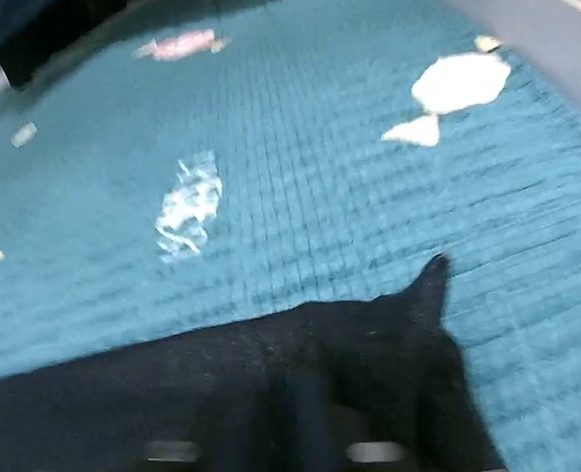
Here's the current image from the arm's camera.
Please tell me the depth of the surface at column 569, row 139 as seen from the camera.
222 millimetres
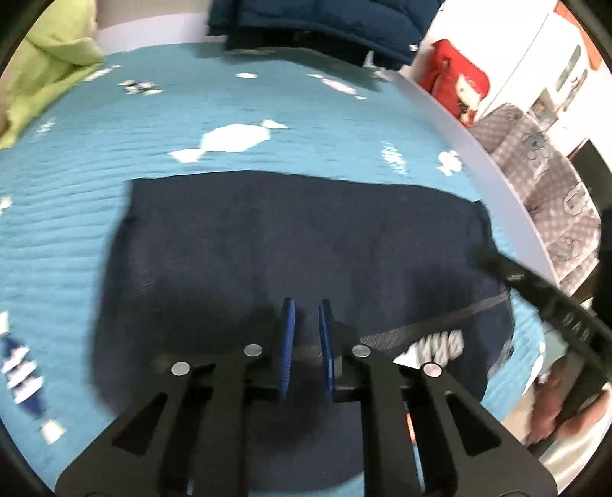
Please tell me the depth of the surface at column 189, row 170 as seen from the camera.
246 millimetres
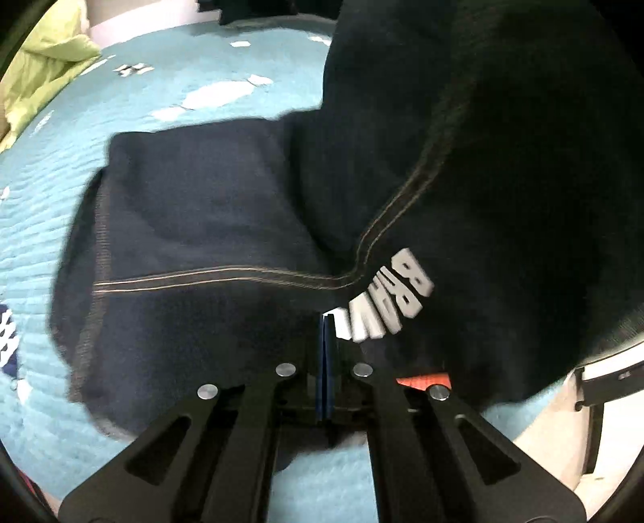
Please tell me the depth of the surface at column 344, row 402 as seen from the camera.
67 millimetres
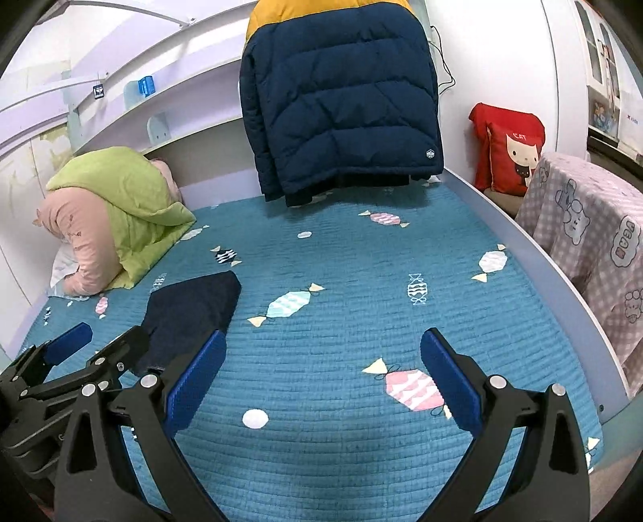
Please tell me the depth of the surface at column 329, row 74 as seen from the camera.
543 millimetres
